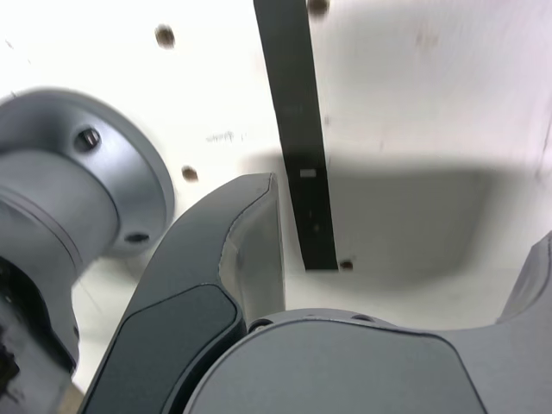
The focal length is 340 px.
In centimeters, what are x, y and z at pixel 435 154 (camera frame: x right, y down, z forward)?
(7.3, -2.4, 15.1)

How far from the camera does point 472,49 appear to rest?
125 millimetres

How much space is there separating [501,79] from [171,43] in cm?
13.4

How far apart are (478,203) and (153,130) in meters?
0.163

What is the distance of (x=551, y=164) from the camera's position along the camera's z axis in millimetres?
145

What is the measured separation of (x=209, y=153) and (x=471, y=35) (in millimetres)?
121

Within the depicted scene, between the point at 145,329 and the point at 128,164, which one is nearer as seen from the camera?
the point at 145,329

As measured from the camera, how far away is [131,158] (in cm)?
16.5

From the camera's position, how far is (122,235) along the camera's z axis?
18.5 centimetres

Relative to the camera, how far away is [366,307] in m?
0.217

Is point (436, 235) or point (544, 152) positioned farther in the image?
point (436, 235)

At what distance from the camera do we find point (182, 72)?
0.148 m

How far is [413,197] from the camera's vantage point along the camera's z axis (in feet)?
0.542

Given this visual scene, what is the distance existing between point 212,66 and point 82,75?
0.213ft

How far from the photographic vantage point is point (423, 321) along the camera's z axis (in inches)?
8.53

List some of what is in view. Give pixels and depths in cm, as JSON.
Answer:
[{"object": "strip", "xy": [302, 147], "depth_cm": 15.9}]

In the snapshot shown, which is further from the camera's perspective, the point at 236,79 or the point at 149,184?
the point at 149,184

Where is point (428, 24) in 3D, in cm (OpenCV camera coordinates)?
(5.7, -6.7, 12.3)
